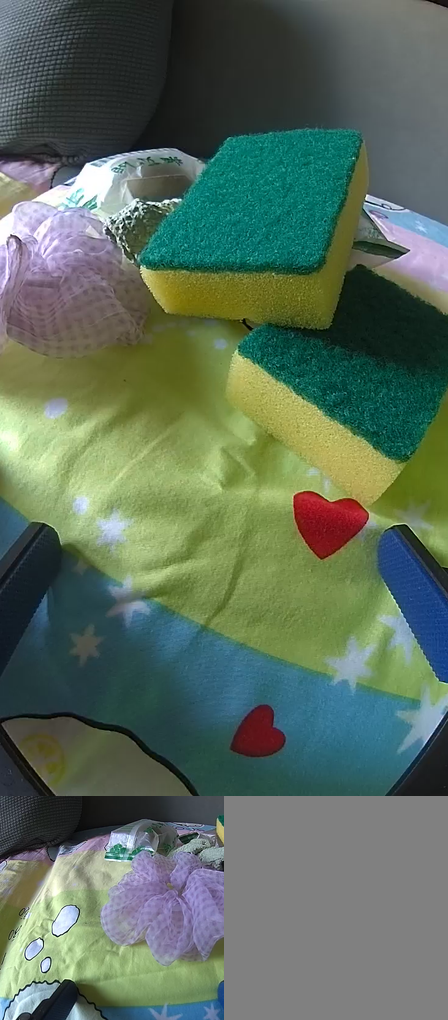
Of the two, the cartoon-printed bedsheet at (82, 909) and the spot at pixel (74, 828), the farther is the spot at pixel (74, 828).
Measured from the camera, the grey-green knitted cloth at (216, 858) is 0.118 meters away.
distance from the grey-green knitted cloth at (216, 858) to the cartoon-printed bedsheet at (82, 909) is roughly 0.130 meters
